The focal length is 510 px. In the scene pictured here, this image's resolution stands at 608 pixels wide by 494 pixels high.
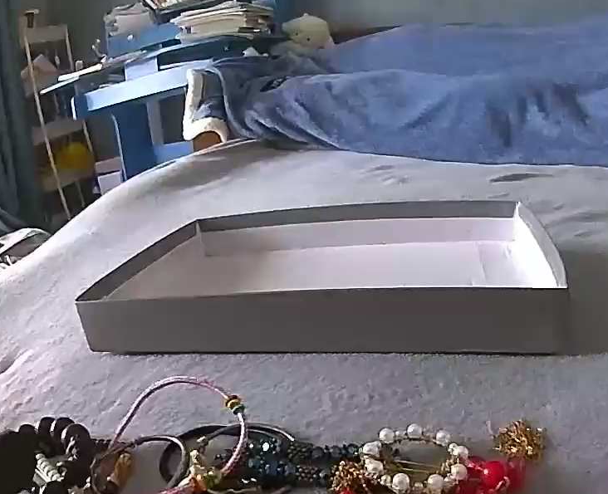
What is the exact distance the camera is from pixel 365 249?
424 mm

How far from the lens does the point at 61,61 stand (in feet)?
6.920

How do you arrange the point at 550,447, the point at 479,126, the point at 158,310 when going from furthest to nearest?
the point at 479,126 → the point at 158,310 → the point at 550,447

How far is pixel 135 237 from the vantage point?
603 millimetres

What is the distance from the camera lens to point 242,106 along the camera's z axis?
1172mm

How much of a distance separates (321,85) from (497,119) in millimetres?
405

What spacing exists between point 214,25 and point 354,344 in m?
1.351

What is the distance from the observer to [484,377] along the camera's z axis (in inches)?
9.00

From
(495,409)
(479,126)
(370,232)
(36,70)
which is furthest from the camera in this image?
(36,70)

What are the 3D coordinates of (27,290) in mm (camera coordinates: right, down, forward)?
(-283, 28, 470)

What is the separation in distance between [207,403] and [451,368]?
0.403 ft

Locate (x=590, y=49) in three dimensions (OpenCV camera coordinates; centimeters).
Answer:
(61.3, -49.1, 97.9)

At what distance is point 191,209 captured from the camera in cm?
69.7

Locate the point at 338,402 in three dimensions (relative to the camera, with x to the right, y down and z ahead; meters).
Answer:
(0.015, 0.071, 0.226)

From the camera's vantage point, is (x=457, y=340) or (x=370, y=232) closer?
(x=457, y=340)

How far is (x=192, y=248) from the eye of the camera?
0.464m

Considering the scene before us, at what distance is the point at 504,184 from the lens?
0.641 metres

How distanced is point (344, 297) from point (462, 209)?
19.9 centimetres

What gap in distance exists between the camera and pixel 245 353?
28.5 centimetres

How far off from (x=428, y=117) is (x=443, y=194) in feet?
1.556

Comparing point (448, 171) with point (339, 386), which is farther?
point (448, 171)

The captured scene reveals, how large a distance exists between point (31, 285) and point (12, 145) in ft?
5.930

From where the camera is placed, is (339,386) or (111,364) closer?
(339,386)
